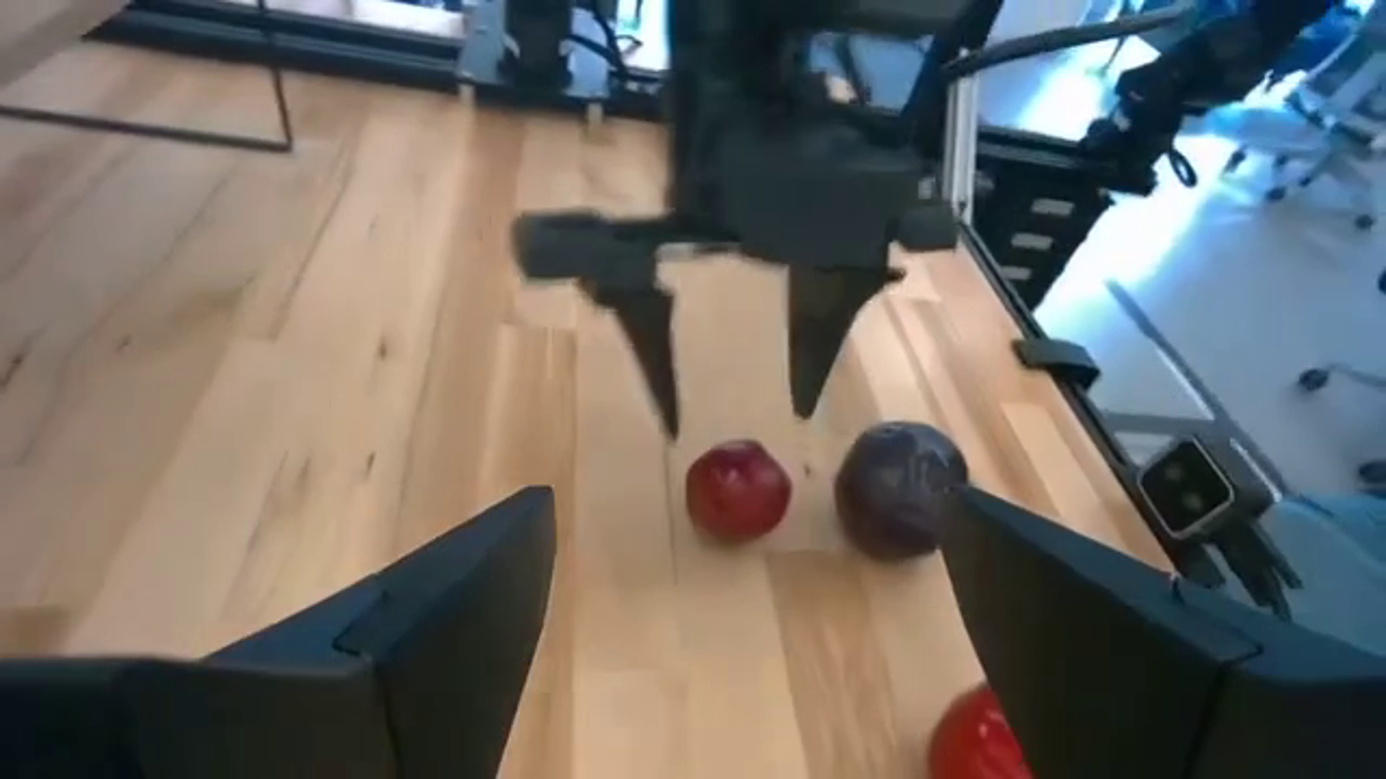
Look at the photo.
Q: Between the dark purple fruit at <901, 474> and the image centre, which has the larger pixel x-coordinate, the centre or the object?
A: the object
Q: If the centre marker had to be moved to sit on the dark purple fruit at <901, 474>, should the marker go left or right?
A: right
